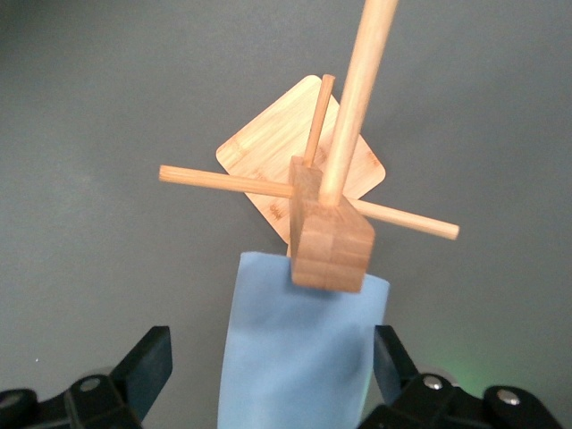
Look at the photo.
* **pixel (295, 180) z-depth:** 23.2 cm
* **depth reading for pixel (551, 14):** 40.9 cm
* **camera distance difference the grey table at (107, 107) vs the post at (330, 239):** 31.1 cm
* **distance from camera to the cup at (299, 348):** 14.7 cm
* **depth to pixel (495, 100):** 43.0 cm
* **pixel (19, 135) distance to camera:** 43.1 cm
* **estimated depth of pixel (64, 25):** 40.3 cm
